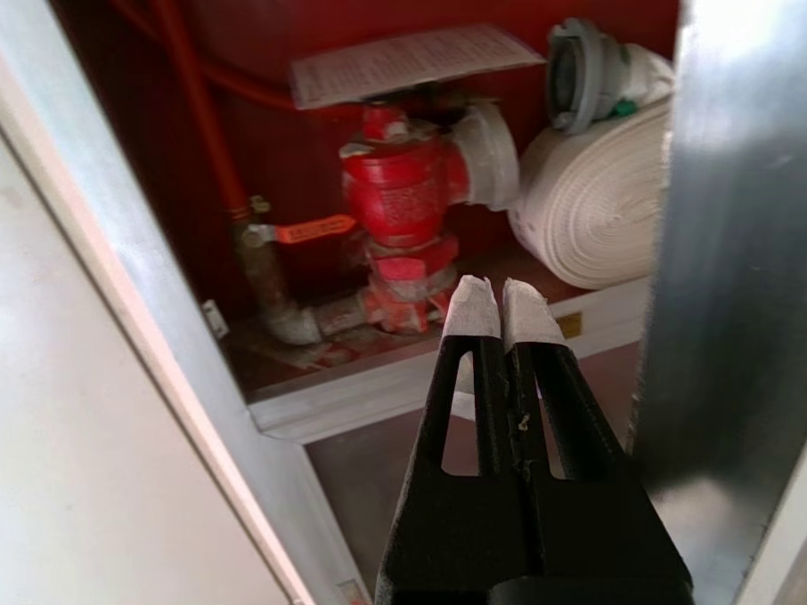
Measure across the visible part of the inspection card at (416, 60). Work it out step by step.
Physical span ≈ 19.6 cm
Opposite edges: (291, 86), (517, 40)
Apparent span = √((517 - 291)² + (86 - 40)²) = 231 px
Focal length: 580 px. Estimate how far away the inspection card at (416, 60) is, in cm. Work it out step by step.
Distance = focal length · physical span / apparent span = 580 · 19.6 / 231 = 49.2 cm
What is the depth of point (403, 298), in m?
0.616
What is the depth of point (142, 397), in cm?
78.8
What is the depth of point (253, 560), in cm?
106.4
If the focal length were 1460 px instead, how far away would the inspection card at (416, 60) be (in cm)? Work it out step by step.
Distance = focal length · physical span / apparent span = 1460 · 19.6 / 231 = 123.9 cm
